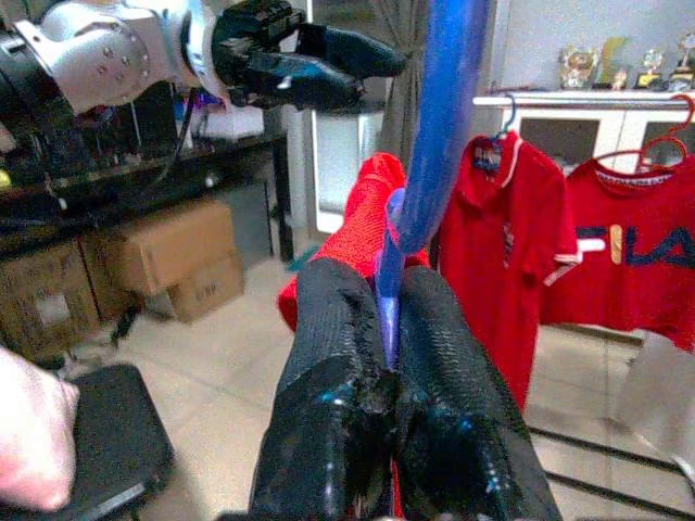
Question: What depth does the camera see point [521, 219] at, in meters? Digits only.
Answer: 0.86

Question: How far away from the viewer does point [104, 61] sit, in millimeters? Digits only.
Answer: 299

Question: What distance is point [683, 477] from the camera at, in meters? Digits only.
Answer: 0.99

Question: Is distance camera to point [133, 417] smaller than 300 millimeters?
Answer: no

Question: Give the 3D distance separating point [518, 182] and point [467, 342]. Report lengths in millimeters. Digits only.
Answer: 861

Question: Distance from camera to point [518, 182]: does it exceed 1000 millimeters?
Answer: no

